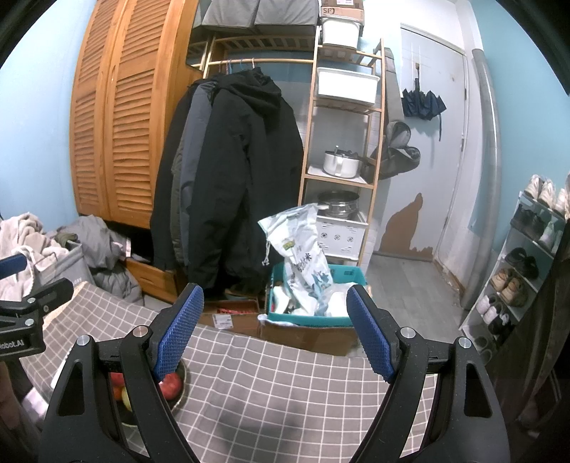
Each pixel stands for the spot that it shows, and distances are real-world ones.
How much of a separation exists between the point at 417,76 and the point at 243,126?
1484 mm

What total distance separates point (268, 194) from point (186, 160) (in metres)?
0.285

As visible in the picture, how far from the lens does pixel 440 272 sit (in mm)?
1464

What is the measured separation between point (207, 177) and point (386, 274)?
1.399 m

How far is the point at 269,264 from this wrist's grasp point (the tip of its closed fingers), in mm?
643

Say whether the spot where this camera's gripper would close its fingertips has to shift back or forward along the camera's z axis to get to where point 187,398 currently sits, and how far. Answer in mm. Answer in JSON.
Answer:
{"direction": "forward", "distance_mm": 186}

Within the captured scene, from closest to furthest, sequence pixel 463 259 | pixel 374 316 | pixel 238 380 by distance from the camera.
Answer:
pixel 374 316
pixel 238 380
pixel 463 259

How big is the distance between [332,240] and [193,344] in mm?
625

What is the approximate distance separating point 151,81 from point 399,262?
2002 mm

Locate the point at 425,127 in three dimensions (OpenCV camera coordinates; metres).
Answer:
(1.128, -0.773, 1.232)

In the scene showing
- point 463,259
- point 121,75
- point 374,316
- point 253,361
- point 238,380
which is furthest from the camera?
point 463,259

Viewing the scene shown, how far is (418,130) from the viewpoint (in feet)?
4.125

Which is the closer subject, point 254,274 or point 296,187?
point 254,274

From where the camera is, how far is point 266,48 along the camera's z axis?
0.827m

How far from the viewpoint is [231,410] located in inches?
12.20

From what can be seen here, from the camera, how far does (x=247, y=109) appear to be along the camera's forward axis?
0.630m

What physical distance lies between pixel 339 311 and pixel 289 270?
20.9 cm

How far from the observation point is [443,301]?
45.15 inches

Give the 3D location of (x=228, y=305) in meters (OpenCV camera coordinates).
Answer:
(-0.205, 0.329, 0.910)

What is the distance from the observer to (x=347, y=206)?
35.97 inches

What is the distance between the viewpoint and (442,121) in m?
1.176

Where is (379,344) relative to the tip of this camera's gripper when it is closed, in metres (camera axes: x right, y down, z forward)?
(0.039, 0.007, -0.060)

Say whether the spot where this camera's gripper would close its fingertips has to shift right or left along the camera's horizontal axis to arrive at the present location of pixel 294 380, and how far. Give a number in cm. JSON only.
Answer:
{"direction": "right", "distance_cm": 3.9}

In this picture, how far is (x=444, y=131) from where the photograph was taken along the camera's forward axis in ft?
3.950

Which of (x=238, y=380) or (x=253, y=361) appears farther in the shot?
(x=253, y=361)

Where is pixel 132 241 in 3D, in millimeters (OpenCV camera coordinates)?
(-790, 61, 1032)

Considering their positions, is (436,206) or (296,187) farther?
(436,206)
